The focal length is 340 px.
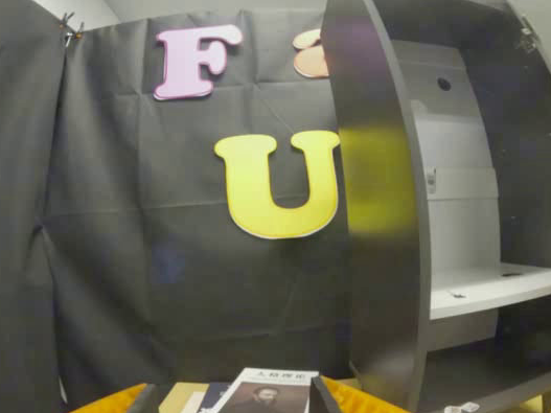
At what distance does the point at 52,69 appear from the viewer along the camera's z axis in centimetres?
85.0

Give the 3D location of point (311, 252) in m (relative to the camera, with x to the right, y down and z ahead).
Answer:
(0.096, 0.138, 0.877)

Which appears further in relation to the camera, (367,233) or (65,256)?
(65,256)

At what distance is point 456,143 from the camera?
0.71 m

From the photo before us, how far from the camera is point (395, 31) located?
0.69m

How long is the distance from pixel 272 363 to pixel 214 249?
0.40 metres

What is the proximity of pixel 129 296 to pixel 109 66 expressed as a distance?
84.9 centimetres

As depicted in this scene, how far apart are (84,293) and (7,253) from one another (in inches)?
10.54

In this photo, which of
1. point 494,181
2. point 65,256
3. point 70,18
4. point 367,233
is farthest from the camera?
point 70,18

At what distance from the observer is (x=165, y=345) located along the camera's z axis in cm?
83.4

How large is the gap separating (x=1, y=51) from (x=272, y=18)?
921mm

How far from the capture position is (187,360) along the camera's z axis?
0.83 metres

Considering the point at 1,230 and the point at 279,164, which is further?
the point at 279,164

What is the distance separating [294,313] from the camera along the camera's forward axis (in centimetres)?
85.7

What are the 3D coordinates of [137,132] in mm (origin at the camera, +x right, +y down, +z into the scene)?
(-401, -256, 906)

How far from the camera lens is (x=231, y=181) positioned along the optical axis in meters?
0.90

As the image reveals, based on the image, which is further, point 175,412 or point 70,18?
point 70,18

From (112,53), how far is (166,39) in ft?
0.65

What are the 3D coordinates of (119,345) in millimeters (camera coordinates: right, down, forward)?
(-448, 462, 819)

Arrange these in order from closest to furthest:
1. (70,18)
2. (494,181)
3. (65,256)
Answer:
1. (494,181)
2. (65,256)
3. (70,18)

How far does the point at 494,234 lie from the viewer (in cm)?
68.3

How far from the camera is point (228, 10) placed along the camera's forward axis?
1.05m

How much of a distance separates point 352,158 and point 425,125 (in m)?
0.24
